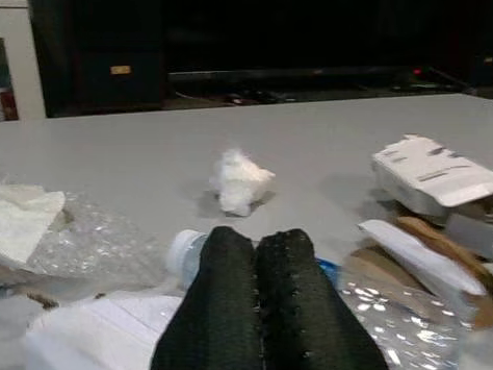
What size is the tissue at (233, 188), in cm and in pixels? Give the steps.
True size ≈ 4.6 cm
Opposite edges: (221, 208), (252, 161)
Size in pixels = sqrt((252 - 221)^2 + (208 - 161)^2) = 56 px
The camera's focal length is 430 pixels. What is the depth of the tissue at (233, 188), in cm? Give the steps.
Depth = focal length * true size / size in pixels = 430 * 4.6 / 56 = 35.3 cm
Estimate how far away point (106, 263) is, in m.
0.238
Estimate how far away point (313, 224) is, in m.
0.328
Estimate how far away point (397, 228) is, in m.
0.272
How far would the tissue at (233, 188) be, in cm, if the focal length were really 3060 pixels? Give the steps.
Depth = focal length * true size / size in pixels = 3060 * 4.6 / 56 = 251.4 cm
